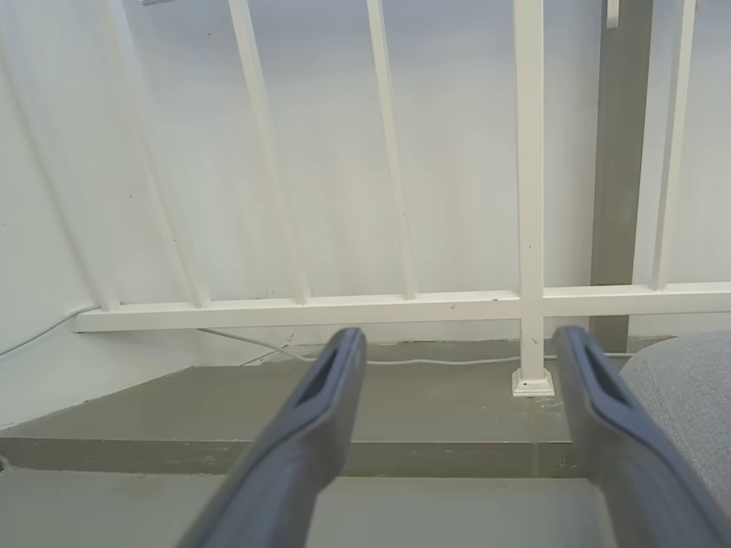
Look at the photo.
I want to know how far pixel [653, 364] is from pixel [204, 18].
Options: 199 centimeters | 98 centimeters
98 centimeters
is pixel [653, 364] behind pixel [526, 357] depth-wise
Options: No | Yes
No
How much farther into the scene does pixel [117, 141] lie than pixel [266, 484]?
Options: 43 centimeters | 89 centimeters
89 centimeters
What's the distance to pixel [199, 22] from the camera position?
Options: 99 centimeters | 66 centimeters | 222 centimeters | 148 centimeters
99 centimeters
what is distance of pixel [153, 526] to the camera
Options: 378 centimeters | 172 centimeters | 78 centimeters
78 centimeters
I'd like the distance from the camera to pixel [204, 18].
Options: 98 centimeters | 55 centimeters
98 centimeters
